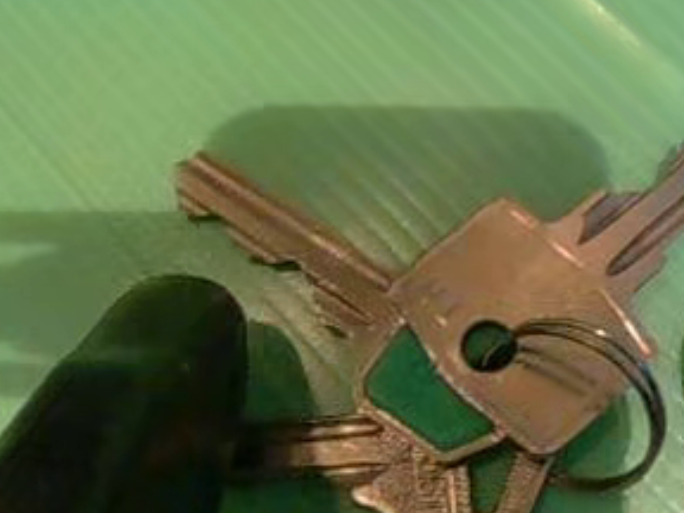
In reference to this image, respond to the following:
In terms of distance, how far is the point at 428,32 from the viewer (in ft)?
0.411

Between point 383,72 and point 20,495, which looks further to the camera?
point 383,72

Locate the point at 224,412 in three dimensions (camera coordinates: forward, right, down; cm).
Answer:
(9.0, -1.1, 1.4)

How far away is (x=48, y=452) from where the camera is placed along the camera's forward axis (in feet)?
0.229

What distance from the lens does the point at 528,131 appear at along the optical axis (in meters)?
0.119

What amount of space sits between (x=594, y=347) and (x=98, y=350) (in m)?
0.048

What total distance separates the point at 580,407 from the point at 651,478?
0.014 metres

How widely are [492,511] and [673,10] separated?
0.069 metres

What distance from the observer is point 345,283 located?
0.351 feet

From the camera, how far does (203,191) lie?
11.7cm

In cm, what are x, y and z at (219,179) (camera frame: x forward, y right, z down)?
(11.8, -1.4, -0.9)

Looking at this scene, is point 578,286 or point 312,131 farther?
point 312,131

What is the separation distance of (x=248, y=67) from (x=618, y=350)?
0.201 ft

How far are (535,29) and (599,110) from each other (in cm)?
1.4

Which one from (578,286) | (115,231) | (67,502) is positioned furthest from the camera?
(115,231)

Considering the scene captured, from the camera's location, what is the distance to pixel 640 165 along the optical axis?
0.115 meters

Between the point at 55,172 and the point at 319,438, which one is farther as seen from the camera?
the point at 55,172

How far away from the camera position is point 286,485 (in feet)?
0.352

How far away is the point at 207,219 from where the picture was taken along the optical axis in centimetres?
11.9

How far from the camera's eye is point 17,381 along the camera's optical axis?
119mm

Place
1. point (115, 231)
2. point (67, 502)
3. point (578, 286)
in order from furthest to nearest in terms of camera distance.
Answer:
1. point (115, 231)
2. point (578, 286)
3. point (67, 502)

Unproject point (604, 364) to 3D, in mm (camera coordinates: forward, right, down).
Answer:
(98, 27, 11)
